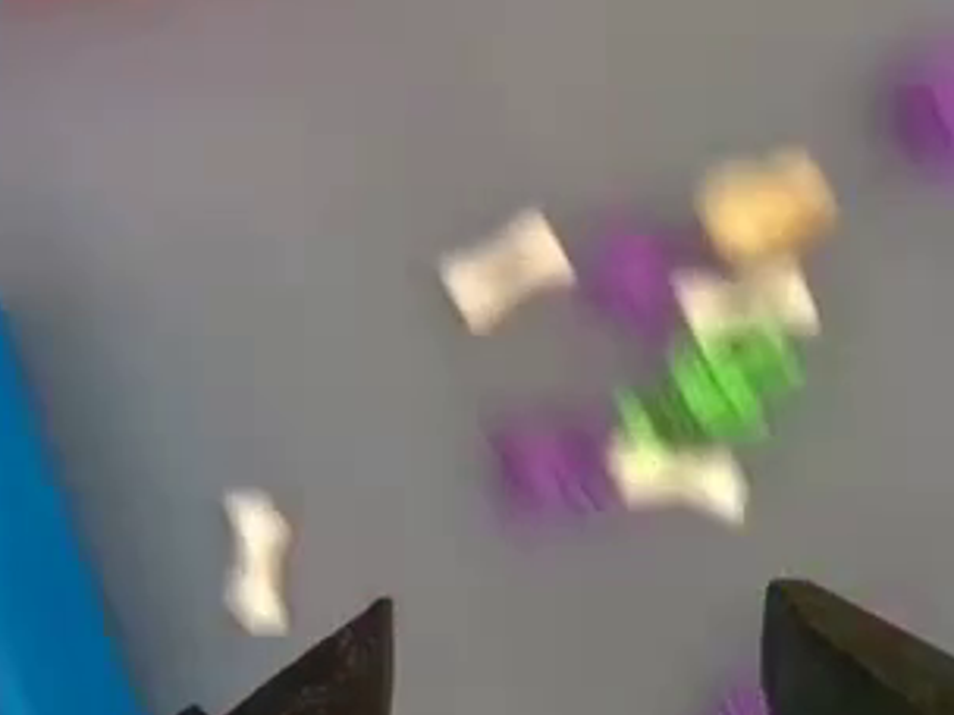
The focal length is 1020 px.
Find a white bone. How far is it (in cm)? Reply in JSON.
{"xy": [513, 264], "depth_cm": 20.7}
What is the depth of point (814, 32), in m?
0.20
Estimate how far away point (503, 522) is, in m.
0.21
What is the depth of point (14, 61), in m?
0.23
